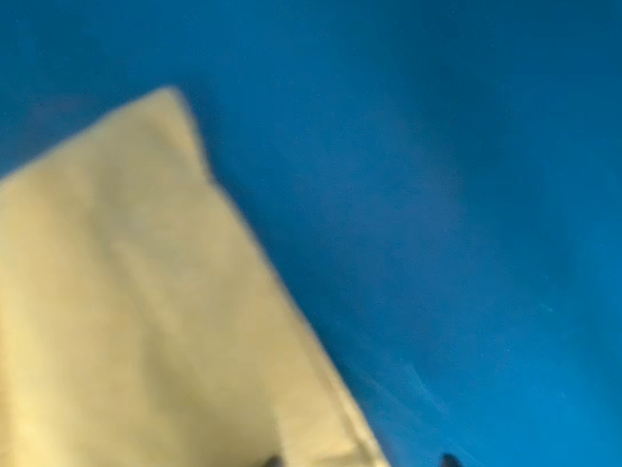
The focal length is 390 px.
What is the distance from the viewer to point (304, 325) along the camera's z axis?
95 mm

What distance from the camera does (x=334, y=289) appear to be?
9.6cm

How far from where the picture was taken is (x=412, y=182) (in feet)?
0.316

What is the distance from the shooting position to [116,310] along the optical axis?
83 mm

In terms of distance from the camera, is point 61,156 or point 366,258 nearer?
point 61,156

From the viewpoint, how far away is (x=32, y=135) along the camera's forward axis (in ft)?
0.241

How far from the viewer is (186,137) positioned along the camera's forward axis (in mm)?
80

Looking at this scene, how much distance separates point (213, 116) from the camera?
81 millimetres

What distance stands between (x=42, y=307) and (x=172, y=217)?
0.087ft

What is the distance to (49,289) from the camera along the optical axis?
0.078m

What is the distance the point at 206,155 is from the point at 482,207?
7.4 cm

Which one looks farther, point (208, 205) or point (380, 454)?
point (380, 454)

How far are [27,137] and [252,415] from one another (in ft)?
0.230

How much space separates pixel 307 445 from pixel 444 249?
0.060m

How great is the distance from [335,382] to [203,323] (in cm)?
3.7

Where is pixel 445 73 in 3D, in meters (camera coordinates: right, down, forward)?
(0.034, -0.038, 0.093)

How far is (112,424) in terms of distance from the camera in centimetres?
8.6

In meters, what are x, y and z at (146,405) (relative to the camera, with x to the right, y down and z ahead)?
(-0.034, 0.034, 0.088)

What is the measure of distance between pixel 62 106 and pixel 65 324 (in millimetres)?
38

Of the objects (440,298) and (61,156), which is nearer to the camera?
(61,156)

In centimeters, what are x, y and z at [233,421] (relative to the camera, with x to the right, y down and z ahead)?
(-1.7, 4.2, 9.5)
